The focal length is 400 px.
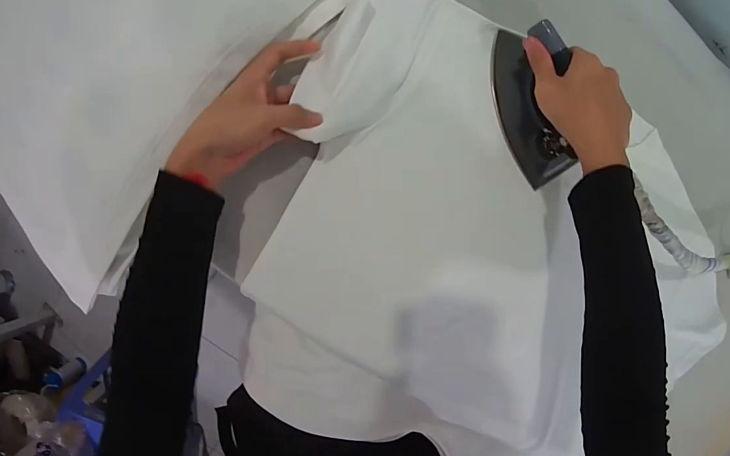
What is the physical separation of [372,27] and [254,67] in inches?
5.97

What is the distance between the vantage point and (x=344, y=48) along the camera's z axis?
40.3cm

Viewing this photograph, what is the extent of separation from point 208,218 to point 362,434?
13.57 inches

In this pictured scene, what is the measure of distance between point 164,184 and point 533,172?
0.407m

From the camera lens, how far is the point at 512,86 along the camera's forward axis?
43.8cm

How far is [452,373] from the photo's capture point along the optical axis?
47.3 centimetres

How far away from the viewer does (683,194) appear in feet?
1.584

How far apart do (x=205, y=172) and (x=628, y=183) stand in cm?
39.6

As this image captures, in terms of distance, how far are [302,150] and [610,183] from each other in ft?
1.041

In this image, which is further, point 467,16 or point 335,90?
point 467,16

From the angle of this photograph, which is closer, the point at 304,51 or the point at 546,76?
the point at 546,76

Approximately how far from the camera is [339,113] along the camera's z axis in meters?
0.403

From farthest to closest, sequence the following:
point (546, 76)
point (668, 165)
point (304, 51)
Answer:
1. point (668, 165)
2. point (304, 51)
3. point (546, 76)

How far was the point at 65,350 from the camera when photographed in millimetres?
1216

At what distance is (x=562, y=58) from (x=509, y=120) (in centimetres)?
11.4

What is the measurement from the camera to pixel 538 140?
1.405 ft

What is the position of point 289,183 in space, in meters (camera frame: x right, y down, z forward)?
(-0.085, -0.049, 0.440)

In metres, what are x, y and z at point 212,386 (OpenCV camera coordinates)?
(-0.565, 0.587, 1.323)

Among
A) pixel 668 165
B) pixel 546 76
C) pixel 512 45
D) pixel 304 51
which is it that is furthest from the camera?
pixel 668 165

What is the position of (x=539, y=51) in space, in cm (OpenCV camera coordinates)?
(18.0, -18.2, 35.9)

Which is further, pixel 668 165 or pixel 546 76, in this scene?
pixel 668 165

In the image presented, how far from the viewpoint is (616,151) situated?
1.033ft

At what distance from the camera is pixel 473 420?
0.486 m
